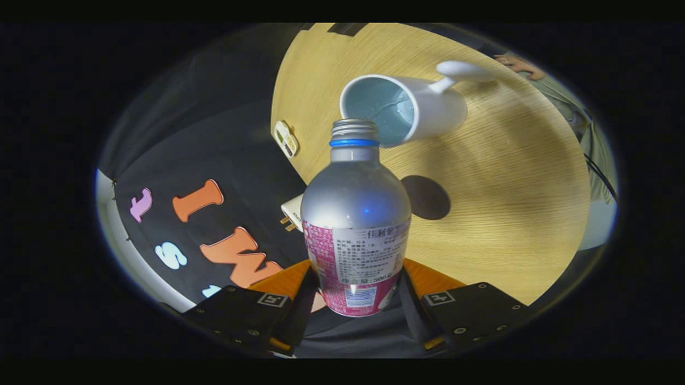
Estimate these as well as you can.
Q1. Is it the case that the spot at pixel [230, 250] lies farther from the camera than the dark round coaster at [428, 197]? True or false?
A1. true

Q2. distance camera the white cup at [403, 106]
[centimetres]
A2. Around 15.1 centimetres.

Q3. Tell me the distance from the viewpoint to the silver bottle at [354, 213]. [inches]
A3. The silver bottle at [354, 213] sits about 3.2 inches away.

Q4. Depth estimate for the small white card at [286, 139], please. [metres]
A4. I'd say 0.477 metres.

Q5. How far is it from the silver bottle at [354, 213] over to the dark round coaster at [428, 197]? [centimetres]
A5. Just about 18.9 centimetres.

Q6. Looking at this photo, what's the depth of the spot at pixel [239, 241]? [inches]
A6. The spot at pixel [239, 241] sits about 24.2 inches away.

